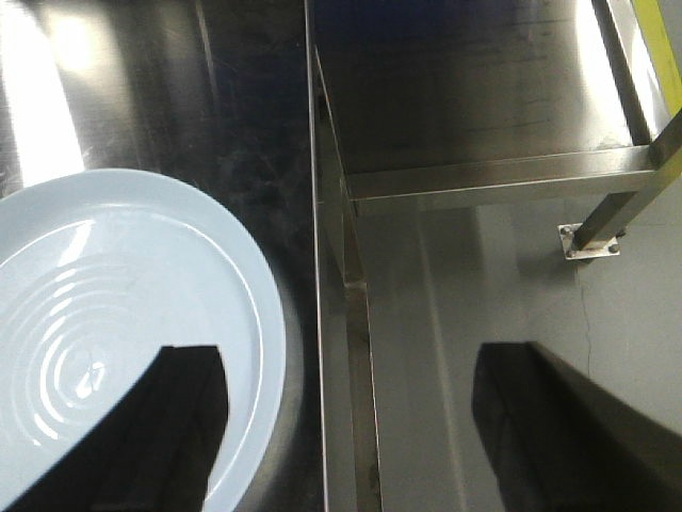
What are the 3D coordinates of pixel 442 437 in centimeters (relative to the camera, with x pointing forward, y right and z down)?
(101.6, 19.3, 38.2)

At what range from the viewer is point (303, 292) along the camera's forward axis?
0.811ft

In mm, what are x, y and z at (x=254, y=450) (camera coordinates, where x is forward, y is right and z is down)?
(210, -34, 84)

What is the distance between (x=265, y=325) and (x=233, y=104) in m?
0.133

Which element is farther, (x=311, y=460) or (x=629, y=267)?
(x=629, y=267)

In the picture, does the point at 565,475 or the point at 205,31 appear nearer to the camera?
the point at 565,475

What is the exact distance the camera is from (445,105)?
0.801 meters

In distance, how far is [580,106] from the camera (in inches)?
30.38

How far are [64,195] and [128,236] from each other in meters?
0.037

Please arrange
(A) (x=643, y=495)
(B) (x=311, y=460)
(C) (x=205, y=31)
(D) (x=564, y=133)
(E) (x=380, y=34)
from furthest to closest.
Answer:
(E) (x=380, y=34) → (D) (x=564, y=133) → (C) (x=205, y=31) → (B) (x=311, y=460) → (A) (x=643, y=495)

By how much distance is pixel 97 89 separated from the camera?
31.1cm

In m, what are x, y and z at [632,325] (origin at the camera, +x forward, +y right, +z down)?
(1.053, 0.573, 0.173)

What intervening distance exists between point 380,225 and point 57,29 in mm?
935

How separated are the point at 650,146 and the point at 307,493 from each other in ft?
2.250

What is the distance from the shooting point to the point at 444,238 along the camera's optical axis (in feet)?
3.898

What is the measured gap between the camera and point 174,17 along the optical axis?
32.7 centimetres

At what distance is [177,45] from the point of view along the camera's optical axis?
0.318 m

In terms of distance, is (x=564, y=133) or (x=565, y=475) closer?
(x=565, y=475)

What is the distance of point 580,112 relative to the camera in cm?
76.7

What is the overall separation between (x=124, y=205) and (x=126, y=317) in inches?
2.18

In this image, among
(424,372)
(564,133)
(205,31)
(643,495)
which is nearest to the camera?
(643,495)

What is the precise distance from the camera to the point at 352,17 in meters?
0.908

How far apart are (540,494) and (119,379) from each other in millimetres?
206
